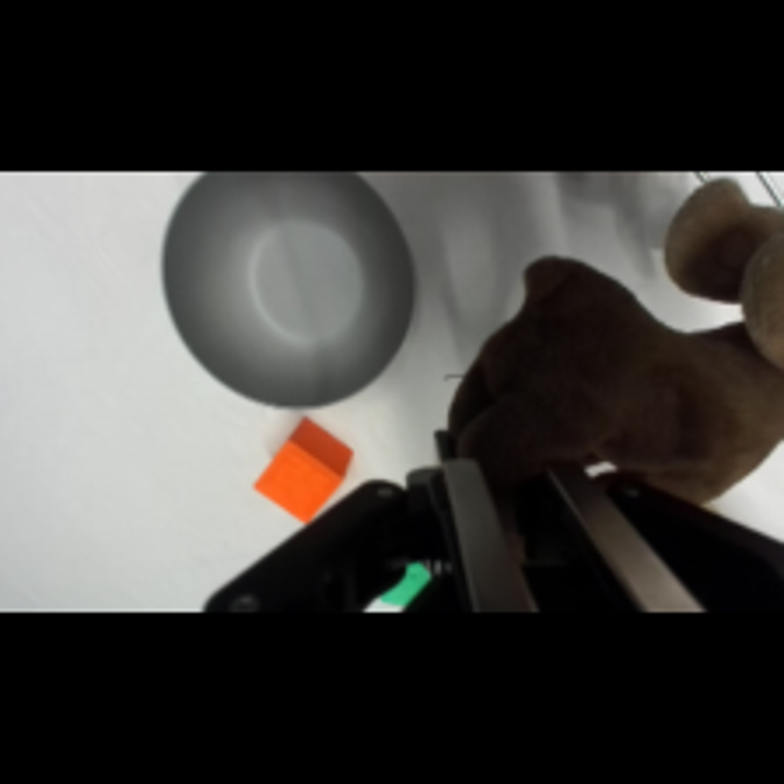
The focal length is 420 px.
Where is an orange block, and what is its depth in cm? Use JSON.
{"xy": [313, 463], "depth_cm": 34.0}
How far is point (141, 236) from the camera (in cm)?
34.5
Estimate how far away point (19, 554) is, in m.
0.448
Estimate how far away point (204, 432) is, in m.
0.393
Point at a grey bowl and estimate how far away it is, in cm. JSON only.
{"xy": [292, 288], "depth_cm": 34.7}
